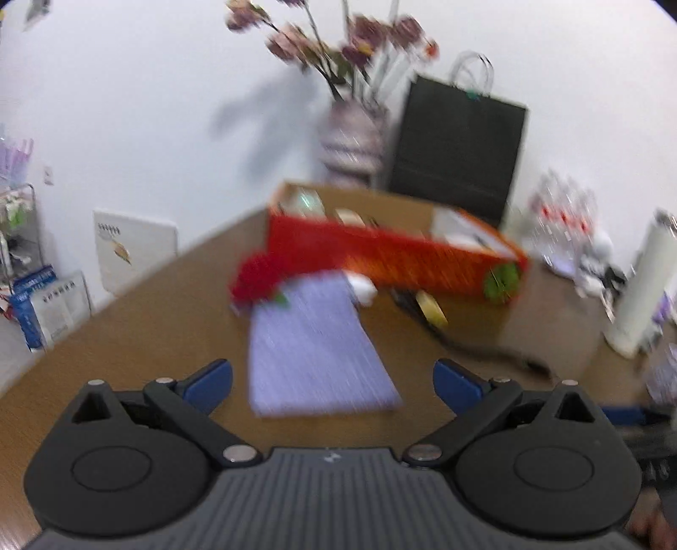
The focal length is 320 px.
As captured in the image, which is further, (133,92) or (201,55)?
(133,92)

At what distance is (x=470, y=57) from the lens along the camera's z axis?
53.8 centimetres

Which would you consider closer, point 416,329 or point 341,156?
point 416,329

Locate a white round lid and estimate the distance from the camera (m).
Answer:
(363, 288), 0.313 m

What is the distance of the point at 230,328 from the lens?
249 millimetres

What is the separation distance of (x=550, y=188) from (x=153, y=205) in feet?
3.63

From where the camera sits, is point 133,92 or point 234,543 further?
point 133,92

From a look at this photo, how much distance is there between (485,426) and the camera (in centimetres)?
6.7

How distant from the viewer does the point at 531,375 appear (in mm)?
249

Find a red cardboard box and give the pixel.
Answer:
[381,250]

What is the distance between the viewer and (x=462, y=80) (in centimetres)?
56.8

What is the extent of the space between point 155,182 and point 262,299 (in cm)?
79.4

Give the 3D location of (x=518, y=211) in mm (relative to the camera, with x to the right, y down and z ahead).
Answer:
(443, -174, 659)

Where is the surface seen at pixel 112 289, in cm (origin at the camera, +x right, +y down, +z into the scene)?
(-87.3, 2.3, 102.4)

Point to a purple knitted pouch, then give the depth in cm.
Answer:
[313, 346], 23.4 cm

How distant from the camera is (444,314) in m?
0.33

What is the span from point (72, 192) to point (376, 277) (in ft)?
4.12

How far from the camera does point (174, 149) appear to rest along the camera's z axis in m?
0.77

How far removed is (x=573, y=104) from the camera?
515mm

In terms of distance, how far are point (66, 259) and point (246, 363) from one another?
4.601ft

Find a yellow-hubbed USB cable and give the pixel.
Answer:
(431, 311)
